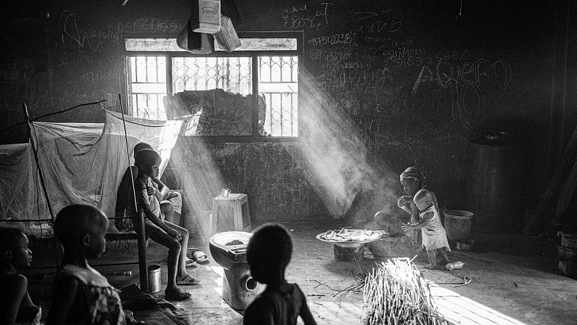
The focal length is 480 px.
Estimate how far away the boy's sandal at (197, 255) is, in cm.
666.8
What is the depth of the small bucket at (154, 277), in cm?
544.9
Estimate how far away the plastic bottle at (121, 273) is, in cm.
619.1
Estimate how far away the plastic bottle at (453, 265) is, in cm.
625.0
